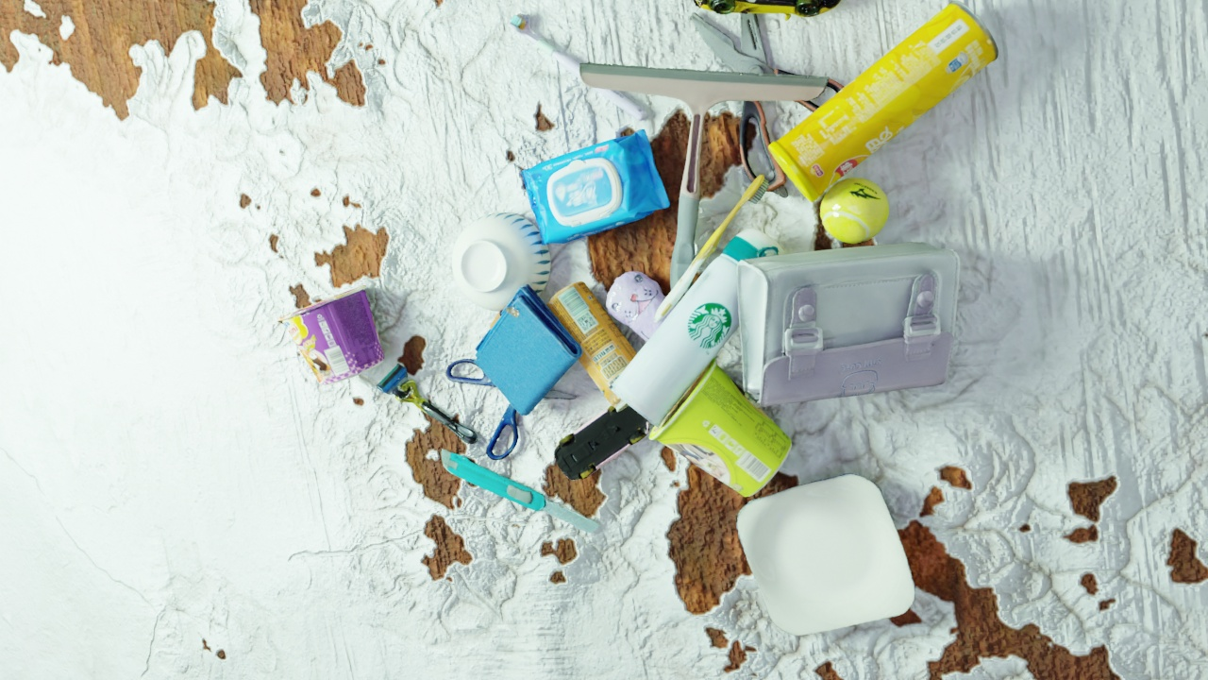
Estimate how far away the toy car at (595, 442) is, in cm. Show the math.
Edge pixels: (559, 468), (639, 414)
True size ≈ 11.2 cm
Size in pixels = √((639 − 559)² + (468 − 414)²) = 97 px
Focal length ≈ 870 px
Distance from the camera = focal length × true size / size in pixels = 870 × 11.2 / 97 = 100.5 cm
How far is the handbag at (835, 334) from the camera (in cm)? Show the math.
Edge pixels: (740, 334), (956, 310)
True size ≈ 21.2 cm
Size in pixels = √((956 − 740)² + (334 − 310)²) = 217 px
Distance from the camera = focal length × true size / size in pixels = 870 × 21.2 / 217 = 85.0 cm
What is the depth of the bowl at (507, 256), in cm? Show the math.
Edge pixels: (452, 262), (550, 262)
True size ≈ 11.4 cm
Size in pixels = 550 − 452 = 98 px
Distance from the camera = focal length × true size / size in pixels = 870 × 11.4 / 98 = 101.2 cm
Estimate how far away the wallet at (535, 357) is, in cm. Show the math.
Edge pixels: (555, 316), (491, 383)
True size ≈ 10.6 cm
Size in pixels = √((555 − 491)² + (383 − 316)²) = 93 px
Distance from the camera = focal length × true size / size in pixels = 870 × 10.6 / 93 = 99.2 cm
